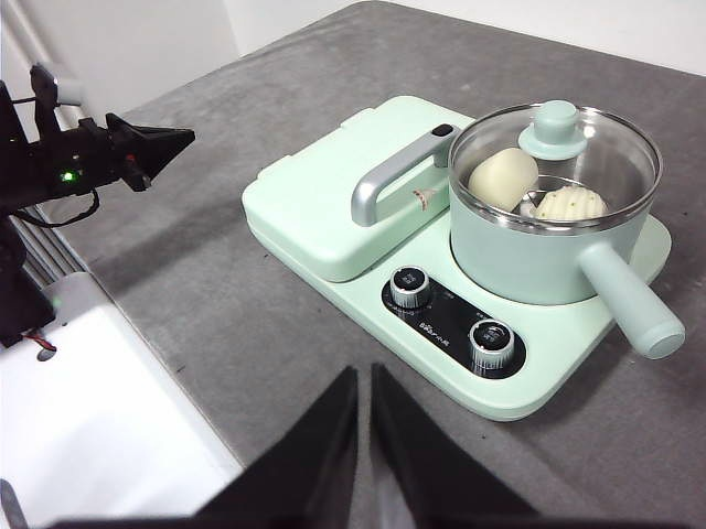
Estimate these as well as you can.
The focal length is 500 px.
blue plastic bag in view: No
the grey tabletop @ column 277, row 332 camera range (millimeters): 490
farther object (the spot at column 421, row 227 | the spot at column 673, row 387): spot at column 421, row 227
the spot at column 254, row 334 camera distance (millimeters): 492
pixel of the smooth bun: column 502, row 177
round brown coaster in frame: No
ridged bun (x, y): column 570, row 203
